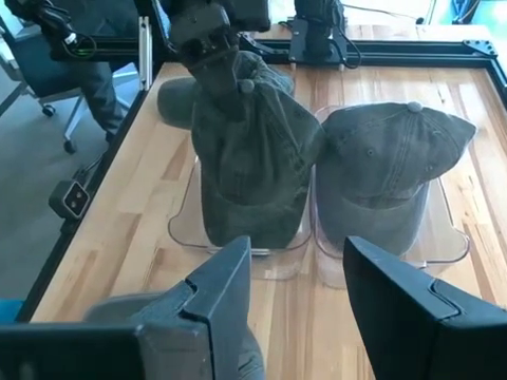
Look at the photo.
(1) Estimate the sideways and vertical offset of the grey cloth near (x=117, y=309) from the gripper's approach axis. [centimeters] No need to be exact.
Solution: 19 cm left and 22 cm down
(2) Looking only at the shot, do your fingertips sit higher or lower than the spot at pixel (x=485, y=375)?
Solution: higher
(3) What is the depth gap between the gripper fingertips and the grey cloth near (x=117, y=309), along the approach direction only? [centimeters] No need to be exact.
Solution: 23 cm
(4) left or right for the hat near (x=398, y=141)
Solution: right
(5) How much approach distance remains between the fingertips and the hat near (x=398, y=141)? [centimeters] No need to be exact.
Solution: 28 cm
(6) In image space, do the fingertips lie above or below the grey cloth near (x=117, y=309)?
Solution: above
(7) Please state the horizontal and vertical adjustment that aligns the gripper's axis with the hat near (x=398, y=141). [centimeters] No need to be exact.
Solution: 13 cm right and 3 cm down
